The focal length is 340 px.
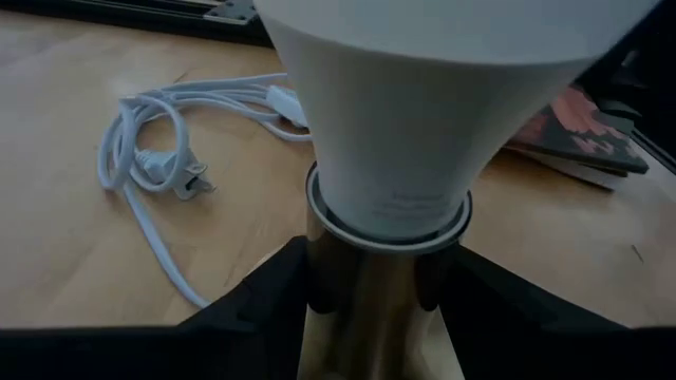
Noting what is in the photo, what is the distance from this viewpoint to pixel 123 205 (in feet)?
0.56

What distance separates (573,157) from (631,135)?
5.94 inches

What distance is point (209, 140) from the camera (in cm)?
22.4

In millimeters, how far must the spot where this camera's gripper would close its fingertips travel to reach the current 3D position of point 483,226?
111

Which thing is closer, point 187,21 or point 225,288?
point 225,288

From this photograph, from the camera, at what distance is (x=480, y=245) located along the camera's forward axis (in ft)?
0.60

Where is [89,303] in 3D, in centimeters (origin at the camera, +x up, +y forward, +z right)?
(-4.2, 13.0, -9.7)

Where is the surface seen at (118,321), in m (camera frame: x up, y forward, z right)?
(-0.048, 0.126, -0.083)

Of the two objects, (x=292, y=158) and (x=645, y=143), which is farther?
(x=645, y=143)

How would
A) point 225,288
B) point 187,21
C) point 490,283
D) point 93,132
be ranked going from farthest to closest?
point 187,21, point 93,132, point 225,288, point 490,283

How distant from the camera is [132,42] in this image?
0.34 m

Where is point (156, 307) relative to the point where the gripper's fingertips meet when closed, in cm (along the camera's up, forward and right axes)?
(-2.6, 2.3, -8.2)

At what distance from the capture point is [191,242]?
0.16 meters

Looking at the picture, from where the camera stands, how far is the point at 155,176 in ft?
0.58

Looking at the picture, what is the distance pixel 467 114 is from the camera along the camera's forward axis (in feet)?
0.15

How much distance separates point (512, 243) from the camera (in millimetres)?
187

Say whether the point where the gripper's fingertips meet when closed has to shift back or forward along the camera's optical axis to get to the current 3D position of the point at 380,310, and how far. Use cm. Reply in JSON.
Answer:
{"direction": "back", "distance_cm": 2.8}

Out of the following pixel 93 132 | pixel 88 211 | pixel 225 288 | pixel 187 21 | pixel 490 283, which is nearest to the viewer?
pixel 490 283

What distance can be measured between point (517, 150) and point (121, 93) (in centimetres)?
29.8

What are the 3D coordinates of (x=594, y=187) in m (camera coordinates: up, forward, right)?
(0.004, 0.242, 0.181)

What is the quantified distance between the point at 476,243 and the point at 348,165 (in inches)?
5.75

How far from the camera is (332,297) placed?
8.4cm

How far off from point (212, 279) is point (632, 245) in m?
0.23

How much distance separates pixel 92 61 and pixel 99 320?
26.7 cm

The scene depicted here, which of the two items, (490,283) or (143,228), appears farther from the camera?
(143,228)

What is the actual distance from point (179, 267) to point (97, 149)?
0.362 feet

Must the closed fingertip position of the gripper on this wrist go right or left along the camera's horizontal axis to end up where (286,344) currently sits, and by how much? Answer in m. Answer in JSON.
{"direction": "left", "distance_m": 0.022}
